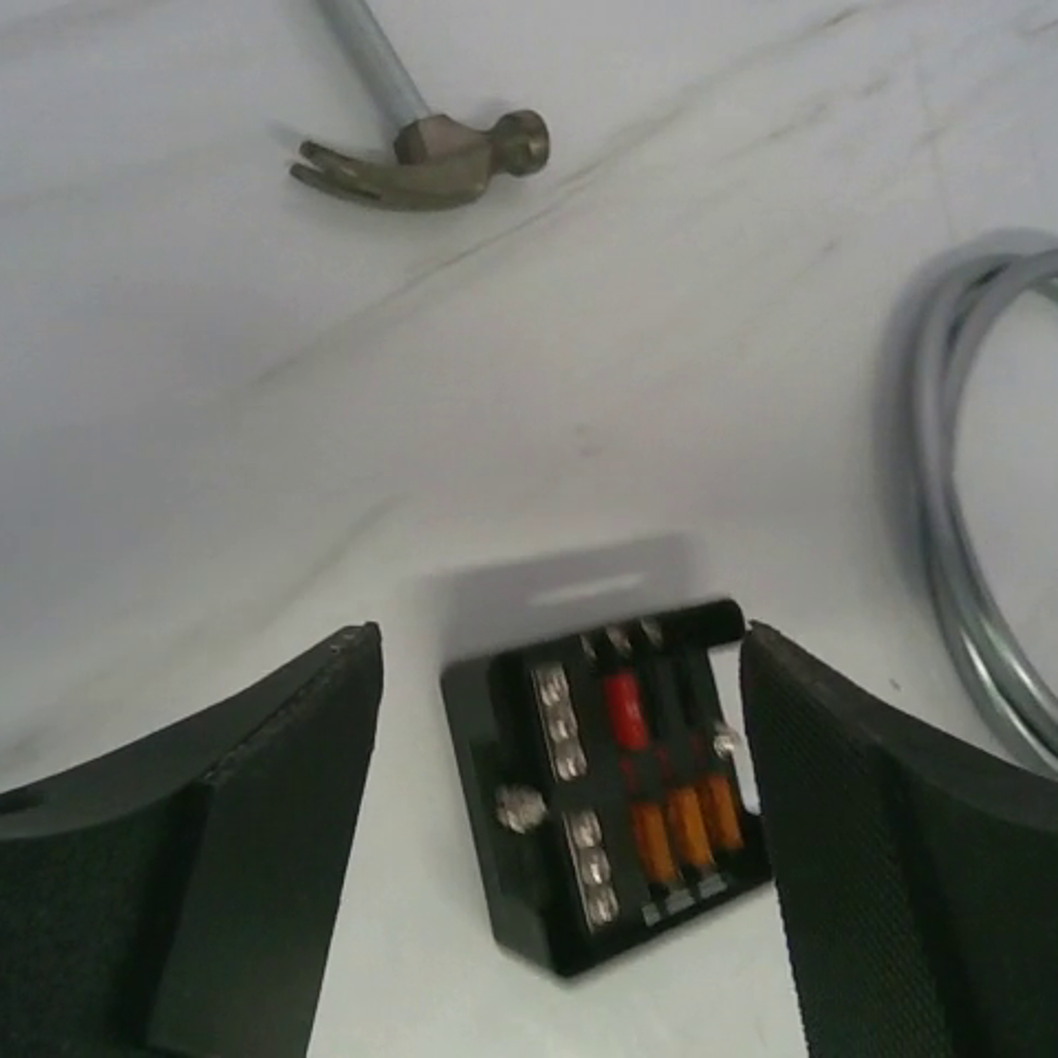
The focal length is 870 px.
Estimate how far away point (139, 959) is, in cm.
7.4
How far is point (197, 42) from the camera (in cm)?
24.3
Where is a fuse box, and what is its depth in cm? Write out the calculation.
Pixel: (616, 781)
Opposite edges: (587, 630), (652, 938)
Span in pixels = sqrt((652 - 587)**2 + (938 - 630)**2) = 315 px
Physical span ~ 8.5 cm
Distance from the camera = focal length * physical span / span in pixels = 870 * 8.5 / 315 = 23.5 cm
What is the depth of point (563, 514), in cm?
27.6
